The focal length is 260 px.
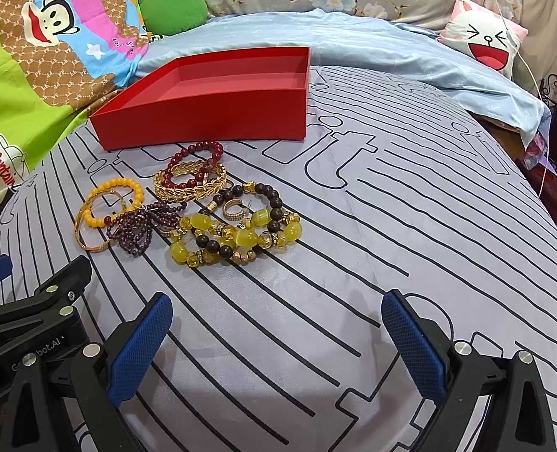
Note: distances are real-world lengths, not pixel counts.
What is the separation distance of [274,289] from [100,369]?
0.098 metres

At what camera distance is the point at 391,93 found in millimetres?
321

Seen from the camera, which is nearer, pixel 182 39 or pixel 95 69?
pixel 95 69

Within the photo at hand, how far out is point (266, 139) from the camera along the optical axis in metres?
0.233

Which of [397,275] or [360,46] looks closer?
[397,275]

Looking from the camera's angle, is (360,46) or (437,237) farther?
(360,46)

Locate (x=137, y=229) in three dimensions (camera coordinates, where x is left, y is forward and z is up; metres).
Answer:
(0.099, 0.163, -0.002)

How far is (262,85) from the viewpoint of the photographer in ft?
1.116

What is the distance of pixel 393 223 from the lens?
164mm

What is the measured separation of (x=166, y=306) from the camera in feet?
0.350

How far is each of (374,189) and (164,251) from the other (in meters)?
0.157

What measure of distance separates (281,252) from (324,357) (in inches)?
2.64

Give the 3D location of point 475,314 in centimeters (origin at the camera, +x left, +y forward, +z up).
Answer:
(-11.7, 11.5, -5.3)

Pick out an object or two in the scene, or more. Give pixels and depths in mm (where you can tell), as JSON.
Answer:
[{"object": "smiling-face pillow", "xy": [485, 42]}, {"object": "dark red bead bracelet", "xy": [196, 149]}, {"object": "light blue blanket", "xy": [360, 46], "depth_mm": 455}, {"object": "gold leaf bracelet", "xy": [190, 191]}, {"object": "green cushion", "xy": [173, 11], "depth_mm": 775}, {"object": "orange bead bracelet", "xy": [115, 184]}]

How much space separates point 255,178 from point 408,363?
16.4 cm

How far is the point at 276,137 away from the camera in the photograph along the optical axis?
8.92 inches

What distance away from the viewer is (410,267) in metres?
0.141

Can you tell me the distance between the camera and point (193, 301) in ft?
0.445
